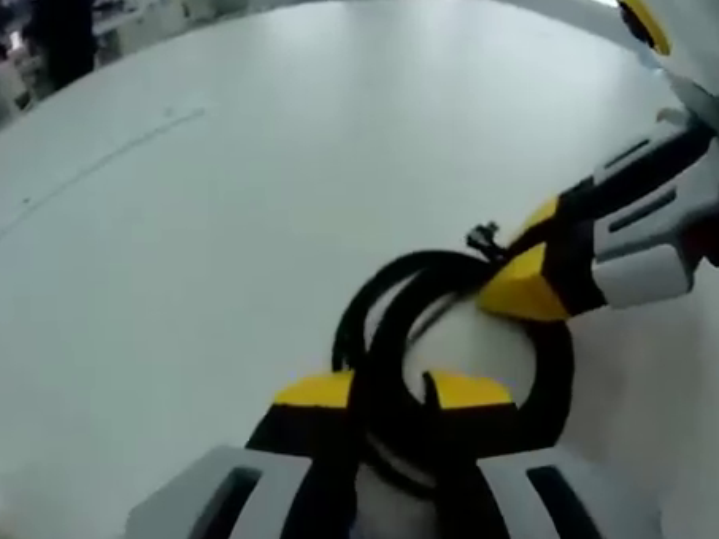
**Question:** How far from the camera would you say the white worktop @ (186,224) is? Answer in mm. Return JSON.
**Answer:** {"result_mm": 194}

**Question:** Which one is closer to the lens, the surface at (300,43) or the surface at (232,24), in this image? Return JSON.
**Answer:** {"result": "surface at (300,43)"}

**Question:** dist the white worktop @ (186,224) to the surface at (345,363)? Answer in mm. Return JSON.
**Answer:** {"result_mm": 135}

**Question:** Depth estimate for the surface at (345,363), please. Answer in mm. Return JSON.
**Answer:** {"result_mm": 138}

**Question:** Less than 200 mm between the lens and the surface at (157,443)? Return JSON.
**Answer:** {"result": true}

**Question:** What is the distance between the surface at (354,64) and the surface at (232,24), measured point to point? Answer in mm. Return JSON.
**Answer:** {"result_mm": 526}

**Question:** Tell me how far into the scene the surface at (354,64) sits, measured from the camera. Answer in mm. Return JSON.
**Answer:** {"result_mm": 369}

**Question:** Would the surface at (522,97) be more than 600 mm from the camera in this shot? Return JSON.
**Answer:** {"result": false}

